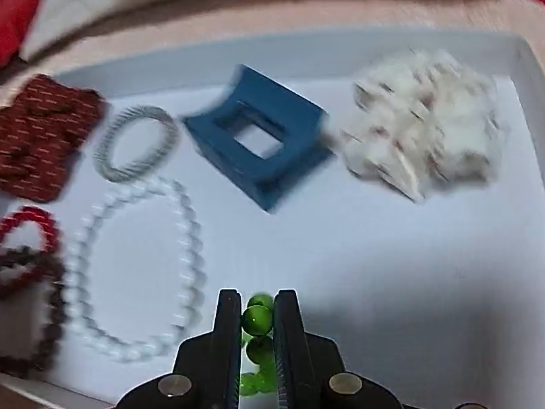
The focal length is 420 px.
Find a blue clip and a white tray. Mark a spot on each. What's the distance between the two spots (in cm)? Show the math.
Blue clip: at (256, 100), depth ≈ 20.5 cm
White tray: at (473, 292), depth ≈ 15.3 cm
Difference across the image ≈ 12.7 cm
Depth difference = 20.5 - 15.3 = 5.2 cm
Distance = √(difference across the image² + depth difference²) = √(12.7² + 5.2²) = 13.7 cm
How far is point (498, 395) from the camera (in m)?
0.13
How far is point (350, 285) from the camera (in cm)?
17.2
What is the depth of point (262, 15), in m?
0.30
